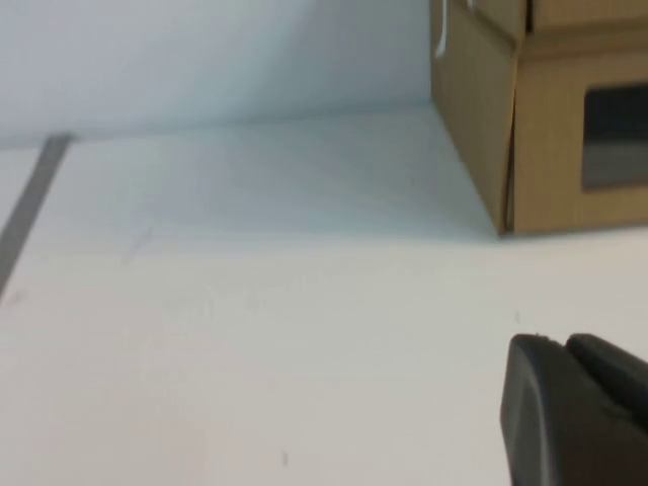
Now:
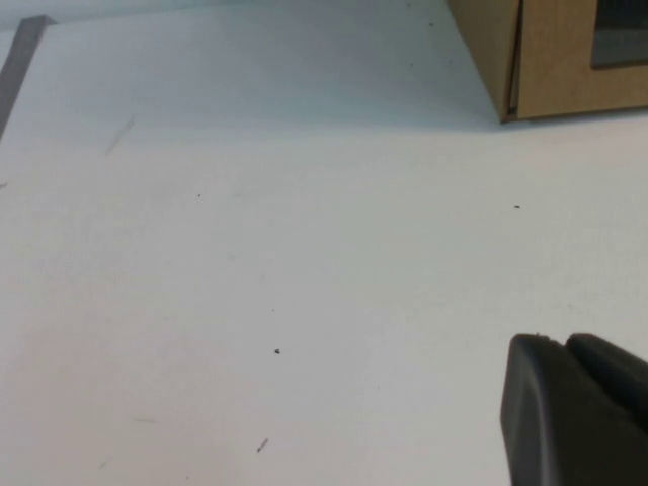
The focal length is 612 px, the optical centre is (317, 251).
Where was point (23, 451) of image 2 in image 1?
out of view
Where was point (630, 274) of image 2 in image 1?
hidden
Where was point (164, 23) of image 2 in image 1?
[181, 142]
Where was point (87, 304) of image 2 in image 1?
[99, 422]
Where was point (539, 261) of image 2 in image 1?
hidden
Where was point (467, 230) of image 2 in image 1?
[471, 346]
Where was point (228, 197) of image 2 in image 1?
[239, 312]
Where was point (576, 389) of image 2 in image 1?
on the gripper
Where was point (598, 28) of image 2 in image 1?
[587, 157]
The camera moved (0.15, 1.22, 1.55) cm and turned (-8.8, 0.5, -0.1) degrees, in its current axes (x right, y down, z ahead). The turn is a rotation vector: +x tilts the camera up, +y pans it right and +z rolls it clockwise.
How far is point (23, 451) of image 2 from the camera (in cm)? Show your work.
In image 1: out of view, so can't triangulate
Estimated depth ≈ 26.6 cm
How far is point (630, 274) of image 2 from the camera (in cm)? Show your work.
In image 1: hidden, so can't triangulate
Estimated depth ≈ 30.9 cm
